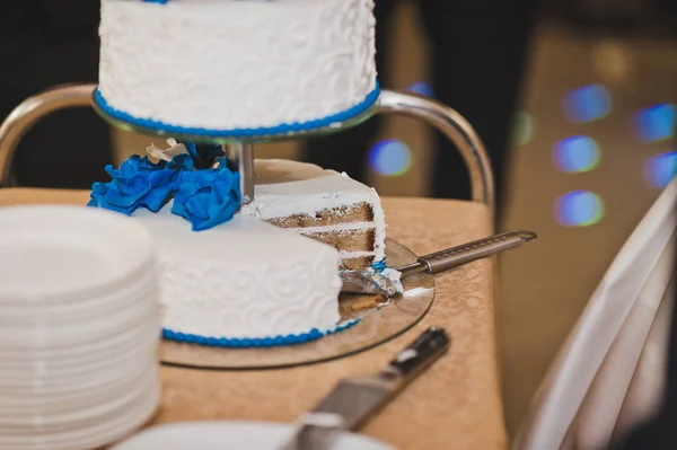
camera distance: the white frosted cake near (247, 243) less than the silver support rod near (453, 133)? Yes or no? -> Yes
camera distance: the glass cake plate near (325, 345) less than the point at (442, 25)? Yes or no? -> Yes
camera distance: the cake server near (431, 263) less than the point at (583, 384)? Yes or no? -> No
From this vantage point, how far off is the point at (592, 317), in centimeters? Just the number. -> 142.6
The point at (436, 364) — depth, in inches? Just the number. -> 57.8
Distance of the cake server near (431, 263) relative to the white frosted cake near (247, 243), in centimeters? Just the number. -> 23.4
